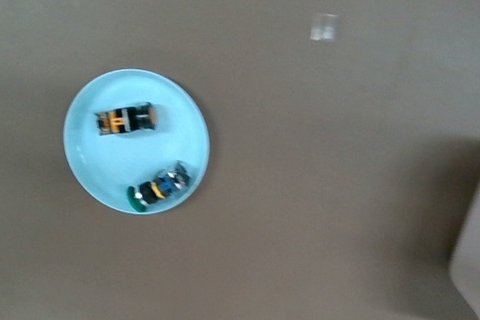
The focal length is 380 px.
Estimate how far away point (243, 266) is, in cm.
54.0
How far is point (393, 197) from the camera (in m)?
0.49
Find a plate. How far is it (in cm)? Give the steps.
Position in the image: (112, 163)
Opposite edges: (63, 141), (208, 141)
Size in the image = 208 - 63 = 145 px
True size: about 18.9 cm
Depth = focal length * true size / size in the image = 380 * 18.9 / 145 = 49.5 cm
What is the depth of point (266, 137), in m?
0.48
